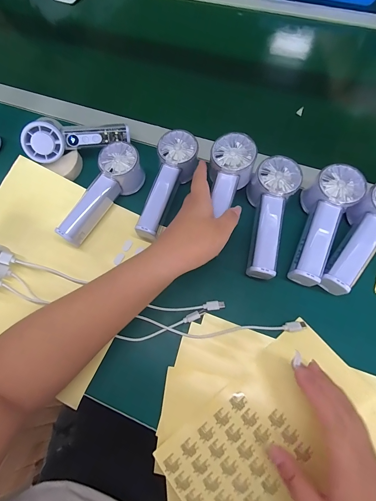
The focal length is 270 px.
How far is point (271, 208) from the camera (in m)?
0.314
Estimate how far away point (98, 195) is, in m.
0.350
